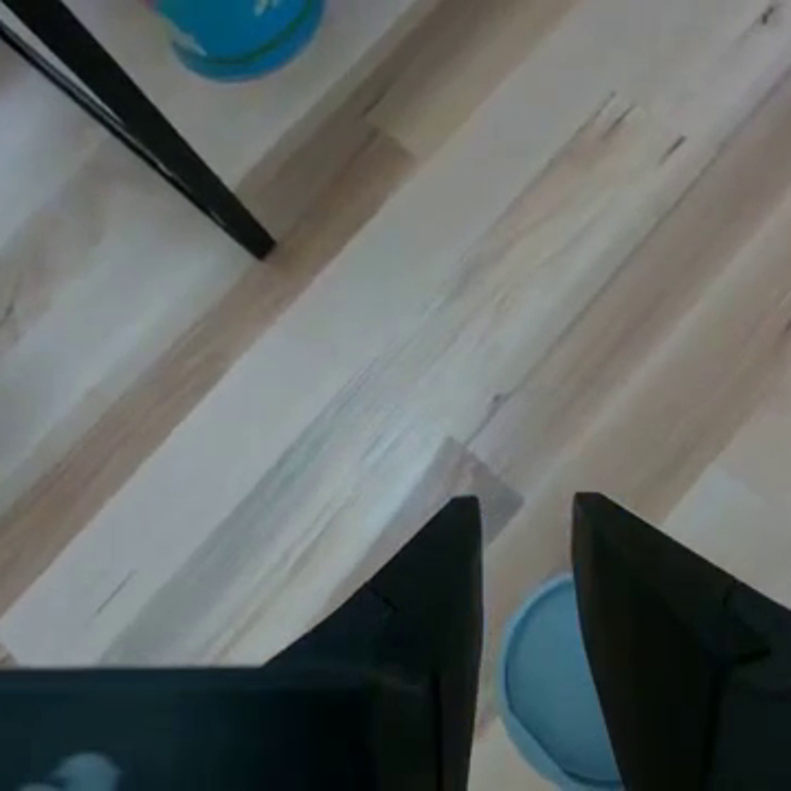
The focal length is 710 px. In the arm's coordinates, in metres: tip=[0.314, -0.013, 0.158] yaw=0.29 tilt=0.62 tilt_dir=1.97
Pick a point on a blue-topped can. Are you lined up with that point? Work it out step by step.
Blue-topped can: at (240, 36)
Spot straight below the gripper: (524, 567)
Error right in the picture ≈ -0.100 m
Error up in the picture ≈ 0.190 m
Picture right, in the arm's axes = (cos(yaw), sin(yaw)) = (cos(0.29), sin(0.29)) = (0.958, 0.286)
Picture up, in the arm's axes = (-sin(yaw), cos(yaw)) = (-0.286, 0.958)
Move = error right × picture right + error up × picture up = -0.100 × (0.958, 0.286) + 0.190 × (-0.286, 0.958) = (-0.150, 0.153) m
New position = tip + move = (0.314, -0.013) + (-0.150, 0.153) = (0.164, 0.140) m
Length of the move = √((-0.150)² + 0.153²) = 0.214 m
Lined up (within 0.02 m)? 0.214 ≥ 0.02, so no
